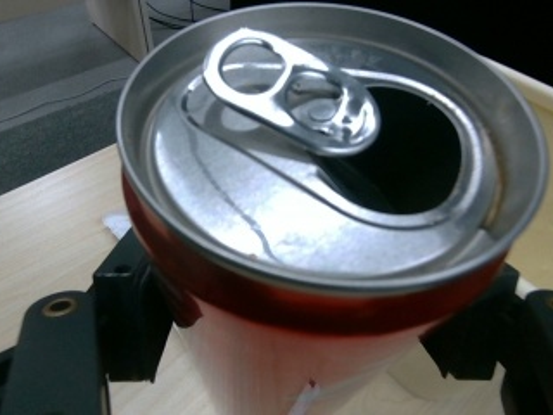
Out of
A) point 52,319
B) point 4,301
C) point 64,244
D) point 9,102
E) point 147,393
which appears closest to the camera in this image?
point 52,319

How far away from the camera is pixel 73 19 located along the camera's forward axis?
1849 millimetres

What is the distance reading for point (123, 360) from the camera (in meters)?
0.074

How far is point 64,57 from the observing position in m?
1.625

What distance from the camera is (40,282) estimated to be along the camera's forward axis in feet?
0.936

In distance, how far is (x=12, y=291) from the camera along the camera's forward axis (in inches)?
11.00

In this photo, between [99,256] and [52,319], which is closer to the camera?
[52,319]

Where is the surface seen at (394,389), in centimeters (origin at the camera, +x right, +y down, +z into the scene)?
(8.1, 12.5, 26.1)

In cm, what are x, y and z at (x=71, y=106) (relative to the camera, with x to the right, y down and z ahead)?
(-80.0, -39.5, 141.8)

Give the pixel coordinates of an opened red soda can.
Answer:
[324,260]

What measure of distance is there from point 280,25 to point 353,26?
0.017 metres

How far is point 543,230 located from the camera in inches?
11.02

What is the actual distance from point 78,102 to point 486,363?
5.416ft

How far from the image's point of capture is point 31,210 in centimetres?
32.9

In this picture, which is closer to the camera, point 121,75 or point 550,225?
point 550,225

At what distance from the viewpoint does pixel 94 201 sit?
0.340 metres

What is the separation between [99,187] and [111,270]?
12.32 inches

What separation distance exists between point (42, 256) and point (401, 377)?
0.956 ft
